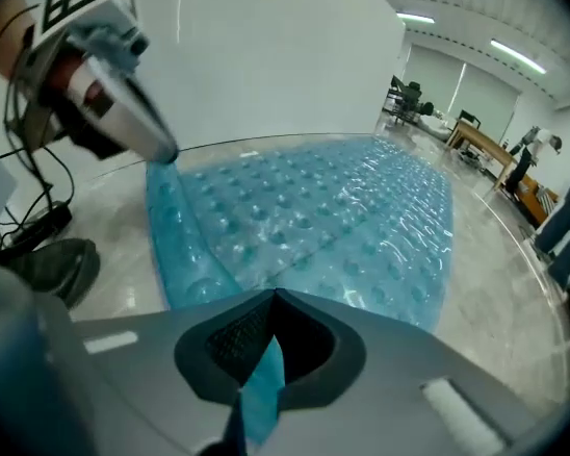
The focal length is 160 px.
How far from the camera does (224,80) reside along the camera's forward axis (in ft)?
0.81

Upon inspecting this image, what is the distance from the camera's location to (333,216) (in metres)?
0.23

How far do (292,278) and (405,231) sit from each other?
0.648 feet

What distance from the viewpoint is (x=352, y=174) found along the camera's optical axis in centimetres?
32.1

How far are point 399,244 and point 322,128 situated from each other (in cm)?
48.9

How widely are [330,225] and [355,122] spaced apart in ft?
2.04

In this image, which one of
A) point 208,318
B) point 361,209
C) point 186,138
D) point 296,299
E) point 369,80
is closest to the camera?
point 208,318

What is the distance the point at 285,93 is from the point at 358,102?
0.35m

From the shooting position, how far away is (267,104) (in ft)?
1.13

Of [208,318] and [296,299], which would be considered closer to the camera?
[208,318]

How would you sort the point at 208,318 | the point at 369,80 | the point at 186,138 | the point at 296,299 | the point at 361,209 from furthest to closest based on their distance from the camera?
the point at 369,80 > the point at 186,138 > the point at 361,209 > the point at 296,299 > the point at 208,318

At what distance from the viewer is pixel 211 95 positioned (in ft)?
0.84

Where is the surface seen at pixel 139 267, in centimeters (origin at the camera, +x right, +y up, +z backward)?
(-17.4, -5.0, -14.9)

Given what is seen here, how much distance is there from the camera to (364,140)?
548mm

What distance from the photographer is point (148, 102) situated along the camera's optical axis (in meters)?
0.10

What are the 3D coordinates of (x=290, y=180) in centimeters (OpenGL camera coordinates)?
(1.0, 8.3, -27.2)

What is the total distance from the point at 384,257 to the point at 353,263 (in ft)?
0.16

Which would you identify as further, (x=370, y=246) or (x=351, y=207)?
(x=351, y=207)

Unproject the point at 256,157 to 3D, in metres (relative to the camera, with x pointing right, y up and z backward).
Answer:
(-0.061, 0.151, -0.320)

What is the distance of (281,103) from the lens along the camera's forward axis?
360 mm

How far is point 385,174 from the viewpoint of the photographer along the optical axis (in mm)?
354

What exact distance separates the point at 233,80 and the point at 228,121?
0.314 ft

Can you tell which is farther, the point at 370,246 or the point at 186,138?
the point at 186,138
